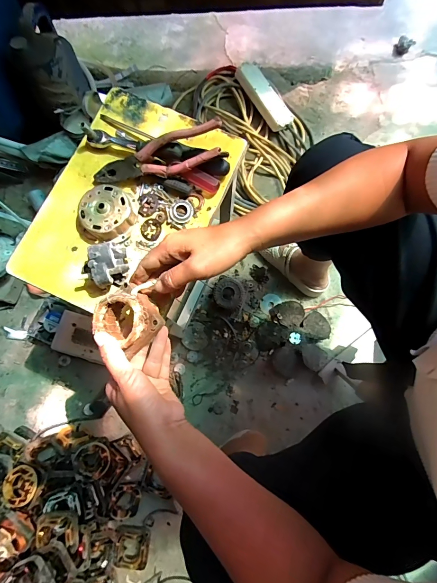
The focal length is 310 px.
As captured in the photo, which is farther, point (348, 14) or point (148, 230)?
point (348, 14)

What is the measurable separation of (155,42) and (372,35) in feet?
2.414

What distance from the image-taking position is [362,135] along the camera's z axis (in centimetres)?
97.4

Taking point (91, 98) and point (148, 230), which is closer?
point (148, 230)

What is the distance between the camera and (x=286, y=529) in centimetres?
30.0

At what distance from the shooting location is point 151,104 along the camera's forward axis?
48.8 cm

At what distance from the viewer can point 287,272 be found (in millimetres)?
845

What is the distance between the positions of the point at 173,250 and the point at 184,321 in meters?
0.460

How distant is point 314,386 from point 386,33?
119.4 centimetres

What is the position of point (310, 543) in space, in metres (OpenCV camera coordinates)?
(0.088, 0.242, 0.300)

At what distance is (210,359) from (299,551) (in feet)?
1.853

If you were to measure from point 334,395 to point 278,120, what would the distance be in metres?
0.799

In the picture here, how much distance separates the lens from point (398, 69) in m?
1.002

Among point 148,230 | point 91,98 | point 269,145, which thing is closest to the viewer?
point 148,230

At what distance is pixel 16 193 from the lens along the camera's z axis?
923 mm

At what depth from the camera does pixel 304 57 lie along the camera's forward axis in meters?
1.055

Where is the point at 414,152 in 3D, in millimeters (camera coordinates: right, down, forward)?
(211, -150, 337)

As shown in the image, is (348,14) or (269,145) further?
(348,14)

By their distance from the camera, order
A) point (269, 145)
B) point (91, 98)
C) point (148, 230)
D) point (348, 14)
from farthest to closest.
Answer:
point (348, 14) → point (269, 145) → point (91, 98) → point (148, 230)

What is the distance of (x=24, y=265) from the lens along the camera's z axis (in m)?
0.442

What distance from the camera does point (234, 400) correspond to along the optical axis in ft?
2.703

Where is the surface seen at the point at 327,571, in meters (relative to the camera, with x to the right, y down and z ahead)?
(0.099, 0.255, 0.285)

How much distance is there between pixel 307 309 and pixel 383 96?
0.716m
